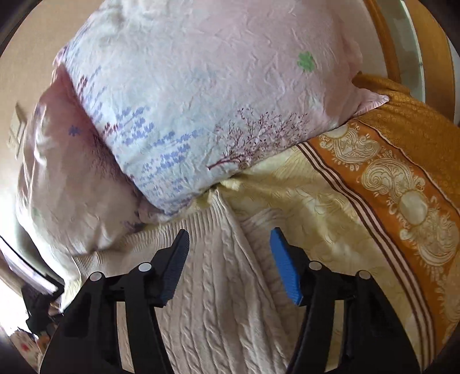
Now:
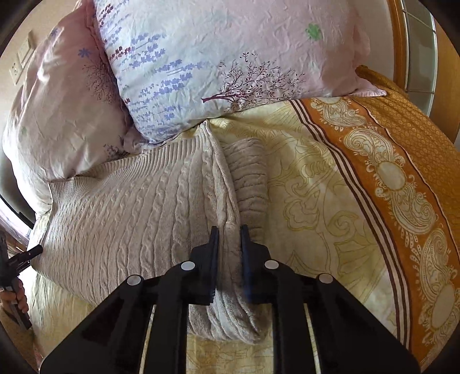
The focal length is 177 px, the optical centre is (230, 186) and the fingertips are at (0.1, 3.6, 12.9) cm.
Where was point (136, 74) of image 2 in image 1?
[132, 152]
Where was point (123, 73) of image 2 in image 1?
[118, 150]
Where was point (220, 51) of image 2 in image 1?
[213, 114]
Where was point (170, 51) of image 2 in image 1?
[159, 124]
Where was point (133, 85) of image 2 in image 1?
[133, 161]
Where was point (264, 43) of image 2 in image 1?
[257, 92]
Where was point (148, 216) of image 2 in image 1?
[181, 305]
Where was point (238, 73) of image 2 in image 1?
[237, 133]
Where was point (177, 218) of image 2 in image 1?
[205, 306]
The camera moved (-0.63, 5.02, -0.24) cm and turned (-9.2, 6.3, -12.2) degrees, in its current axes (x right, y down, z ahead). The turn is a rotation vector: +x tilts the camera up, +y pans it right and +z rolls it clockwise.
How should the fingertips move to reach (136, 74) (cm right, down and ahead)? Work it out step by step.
Match in image 1: (132, 152)
Lens distortion: too large to triangulate
Depth by eye ≈ 18.9 cm
Right of the camera ≈ -13.4 cm
Down from the camera ≈ -15.8 cm
Offset = (right, down, depth) − fingertips = (-13.4, -15.8, 18.9) − (0.1, 3.6, 12.9) = (-13.5, -19.4, 6.0) cm
Would the fingertips close on that exact spot? no
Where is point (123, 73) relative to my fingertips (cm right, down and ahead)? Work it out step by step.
Match in image 1: (118, 150)
Lens distortion: too large to triangulate
Depth by eye ≈ 18.8 cm
Right of the camera ≈ -16.0 cm
Down from the camera ≈ -16.9 cm
Offset = (right, down, depth) − fingertips = (-16.0, -16.9, 18.8) − (0.1, 3.6, 12.9) = (-16.1, -20.5, 5.9) cm
Would the fingertips close on that exact spot? no
